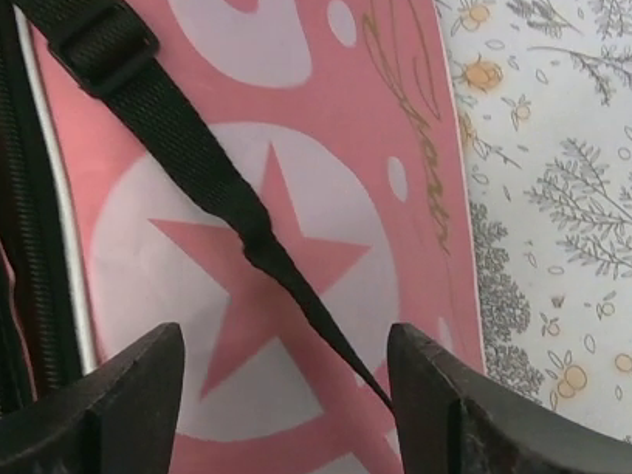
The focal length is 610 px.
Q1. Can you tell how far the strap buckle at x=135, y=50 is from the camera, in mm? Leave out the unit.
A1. 157

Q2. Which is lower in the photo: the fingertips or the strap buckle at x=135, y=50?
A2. the fingertips

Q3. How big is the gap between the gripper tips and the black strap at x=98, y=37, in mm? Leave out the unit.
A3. 89

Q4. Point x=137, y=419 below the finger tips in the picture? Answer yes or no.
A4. yes

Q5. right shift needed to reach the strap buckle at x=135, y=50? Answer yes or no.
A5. no

